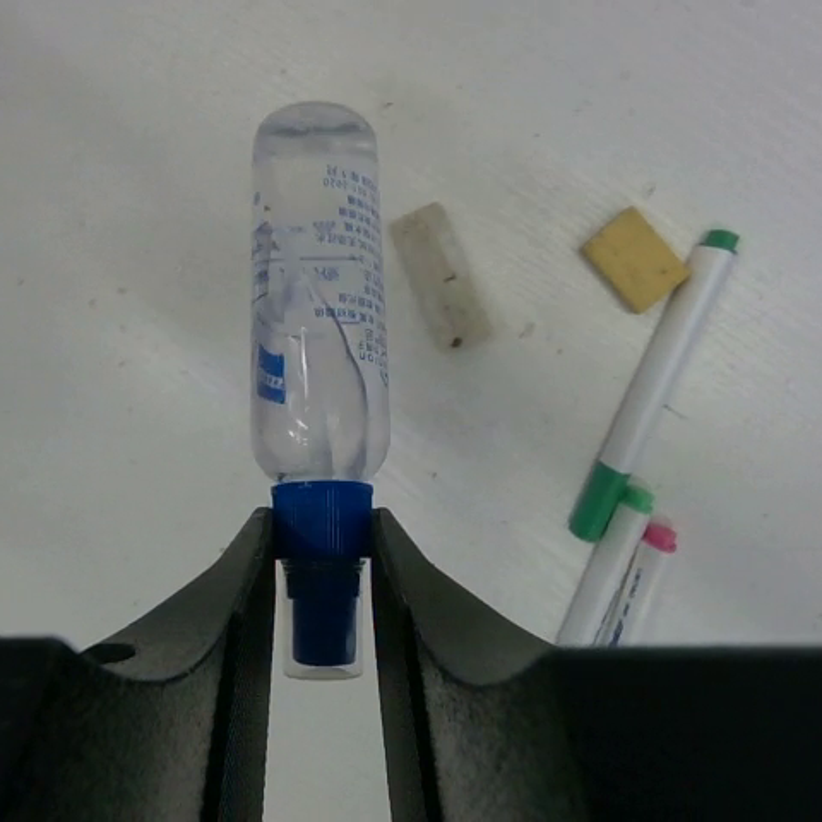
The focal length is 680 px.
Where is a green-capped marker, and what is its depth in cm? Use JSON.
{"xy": [658, 386], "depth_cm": 24.9}
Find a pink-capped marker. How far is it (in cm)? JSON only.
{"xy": [627, 583], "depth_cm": 26.1}
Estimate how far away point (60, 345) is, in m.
0.301
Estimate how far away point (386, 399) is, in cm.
15.3
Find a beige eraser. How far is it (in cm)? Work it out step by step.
Pixel: (440, 274)
Endpoints: (413, 212), (468, 345)
Apparent size = sqrt((468 - 413)**2 + (345 - 212)**2) = 144 px
Actual size ~ 5.3 cm
Depth = focal length * actual size / apparent size = 680 * 5.3 / 144 = 25.0 cm
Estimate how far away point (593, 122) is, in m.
0.241
